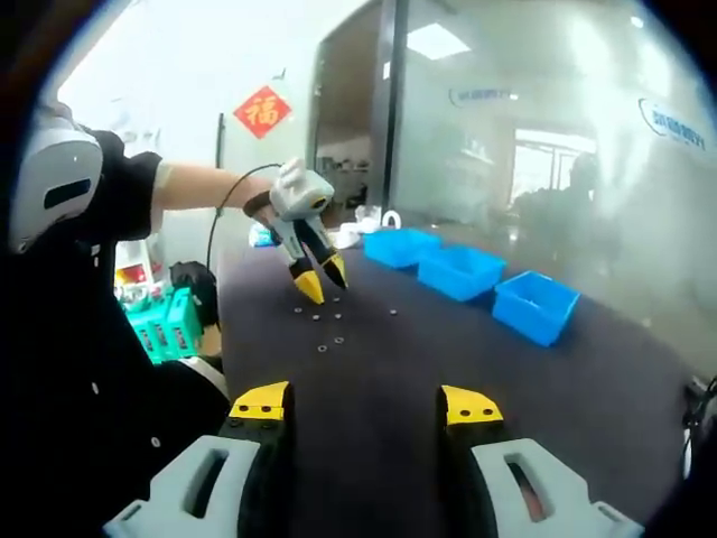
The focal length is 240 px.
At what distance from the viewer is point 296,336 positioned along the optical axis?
270mm

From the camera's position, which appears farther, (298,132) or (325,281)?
(298,132)

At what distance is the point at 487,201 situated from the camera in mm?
637

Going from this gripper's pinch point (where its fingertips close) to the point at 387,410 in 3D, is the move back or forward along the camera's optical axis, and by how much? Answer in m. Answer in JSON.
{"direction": "forward", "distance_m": 0.054}

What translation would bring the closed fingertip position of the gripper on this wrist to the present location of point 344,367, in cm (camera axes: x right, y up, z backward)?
(-3.8, -3.8, -10.3)

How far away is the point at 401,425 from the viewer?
0.167m

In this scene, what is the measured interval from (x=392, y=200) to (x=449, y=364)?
2.923 ft

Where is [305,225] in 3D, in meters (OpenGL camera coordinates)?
(-0.102, 0.080, -0.360)

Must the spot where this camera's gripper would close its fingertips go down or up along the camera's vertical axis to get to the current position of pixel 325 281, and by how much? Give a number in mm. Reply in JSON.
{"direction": "up", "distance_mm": 46}

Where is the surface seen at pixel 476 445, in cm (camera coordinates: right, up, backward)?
(3.5, -5.5, -5.7)

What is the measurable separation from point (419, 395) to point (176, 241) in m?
1.946

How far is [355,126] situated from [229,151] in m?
0.934

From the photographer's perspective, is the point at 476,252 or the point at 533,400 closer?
the point at 533,400

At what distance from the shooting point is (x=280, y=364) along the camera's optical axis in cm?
22.5

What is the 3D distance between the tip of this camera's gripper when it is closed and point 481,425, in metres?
0.067

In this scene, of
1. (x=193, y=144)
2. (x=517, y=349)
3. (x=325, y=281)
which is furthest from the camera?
(x=193, y=144)

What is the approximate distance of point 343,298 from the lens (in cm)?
36.2

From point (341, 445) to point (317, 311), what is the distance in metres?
0.204

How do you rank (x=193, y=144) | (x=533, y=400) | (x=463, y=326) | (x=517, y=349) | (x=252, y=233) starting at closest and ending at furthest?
(x=533, y=400) < (x=517, y=349) < (x=463, y=326) < (x=252, y=233) < (x=193, y=144)

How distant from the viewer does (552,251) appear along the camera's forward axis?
19.41 inches

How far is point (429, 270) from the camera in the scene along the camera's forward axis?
41.1 cm

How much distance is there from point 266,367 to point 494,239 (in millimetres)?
683

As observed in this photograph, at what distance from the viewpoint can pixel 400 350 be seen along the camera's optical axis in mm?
258

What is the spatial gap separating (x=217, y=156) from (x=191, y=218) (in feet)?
1.625

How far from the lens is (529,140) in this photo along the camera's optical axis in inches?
17.98

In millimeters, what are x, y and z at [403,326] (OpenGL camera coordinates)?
(44, -65, -301)
